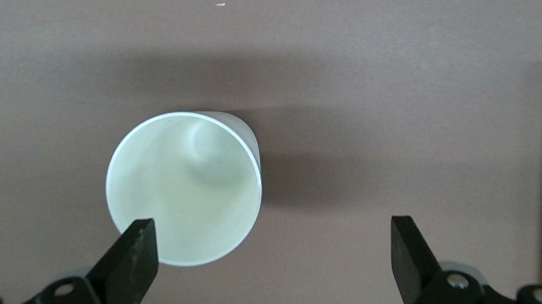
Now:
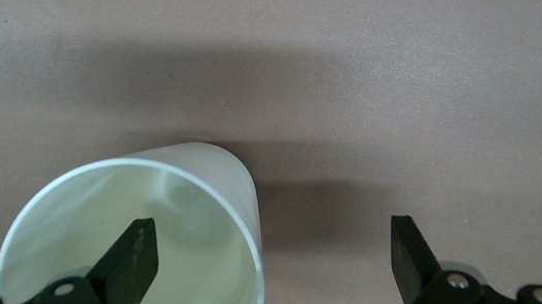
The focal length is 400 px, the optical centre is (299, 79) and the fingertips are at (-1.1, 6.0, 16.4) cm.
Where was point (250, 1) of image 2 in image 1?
[245, 10]
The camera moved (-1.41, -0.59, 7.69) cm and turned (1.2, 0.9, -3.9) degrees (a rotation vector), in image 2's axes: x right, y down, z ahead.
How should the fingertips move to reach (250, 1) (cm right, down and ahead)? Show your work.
In image 1: (245, 10)
Lens distortion: small
With the camera's turn undone = (245, 10) rotated by (-1.2, -0.9, 3.9) degrees = (243, 15)
Shift in y = 15 - 1 = 14 px
Pixels from centre = 15 - 79 = -64 px
Depth = (focal length × move down - pixels from centre × move ahead) / shift = (400 × (-0.59) - (-64) × 7.69) / 14 = (-236 - (-492.16)) / 14 = 256.16 / 14 = 18.3 cm
Right of the camera = (x - centre x) × depth / focal length = (250 - 299) × 18.3 / 400 = -2.2 cm
Down from the camera = (y - centre y) × depth / focal length = (1 - 79) × 18.3 / 400 = -3.6 cm
From the fingertips = (right, down, depth) - fingertips = (-2.2, -3.6, 18.3) - (-1.1, 6.0, 16.4) = (-1.1, -9.6, 1.9) cm
Between the fingers? no
